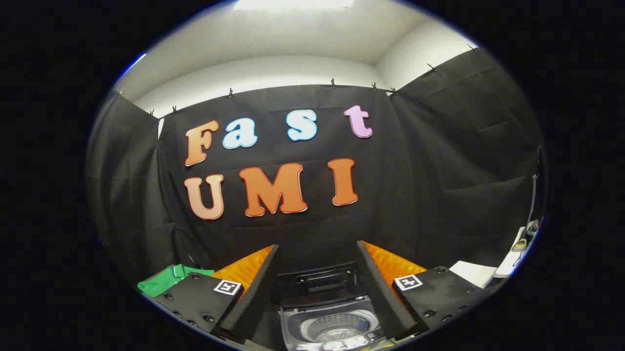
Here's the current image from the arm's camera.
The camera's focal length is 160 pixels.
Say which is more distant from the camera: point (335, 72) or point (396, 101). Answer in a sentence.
Point (335, 72) is the more distant one.
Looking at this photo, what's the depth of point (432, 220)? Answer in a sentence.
That's 90.0 cm.
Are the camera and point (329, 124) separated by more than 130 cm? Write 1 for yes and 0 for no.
0
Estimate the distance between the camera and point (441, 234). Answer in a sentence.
That's 82.0 cm.
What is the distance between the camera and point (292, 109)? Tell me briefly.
Close to 100.6 cm.
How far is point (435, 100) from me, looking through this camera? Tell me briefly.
About 75.1 cm.
